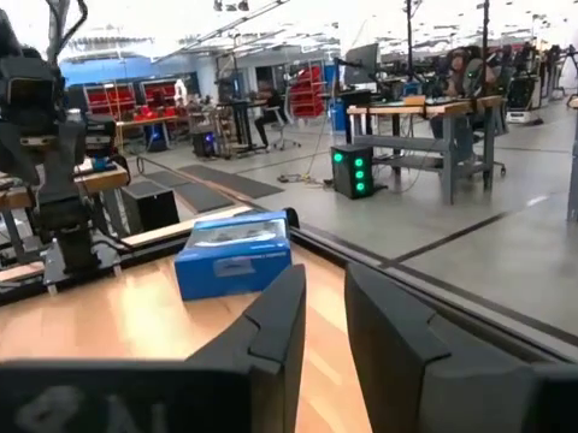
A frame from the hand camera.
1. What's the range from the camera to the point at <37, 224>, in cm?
63.3 cm
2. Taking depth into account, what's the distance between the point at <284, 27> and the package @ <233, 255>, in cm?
539.3 cm
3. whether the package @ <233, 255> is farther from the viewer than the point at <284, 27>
no
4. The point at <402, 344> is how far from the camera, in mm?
68 mm
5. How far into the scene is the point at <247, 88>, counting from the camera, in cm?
551.9 cm
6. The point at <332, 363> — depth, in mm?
398 mm
